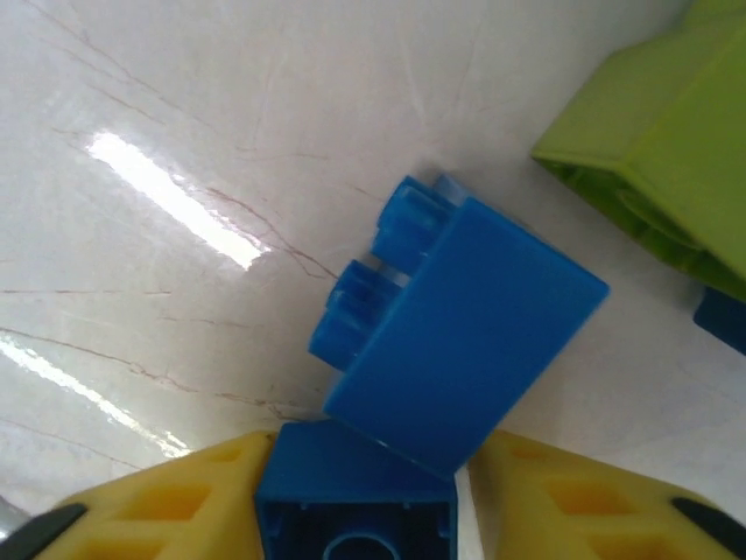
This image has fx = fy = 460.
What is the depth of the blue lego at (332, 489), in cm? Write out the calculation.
True size ≈ 3.0 cm
Opposite edges: (258, 489), (455, 489)
Size in pixels = 455 - 258 = 197 px
Depth = focal length × true size / size in pixels = 460 × 3.0 / 197 = 7.0 cm
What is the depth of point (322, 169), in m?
0.078
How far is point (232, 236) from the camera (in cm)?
8.2
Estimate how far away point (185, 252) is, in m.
0.084
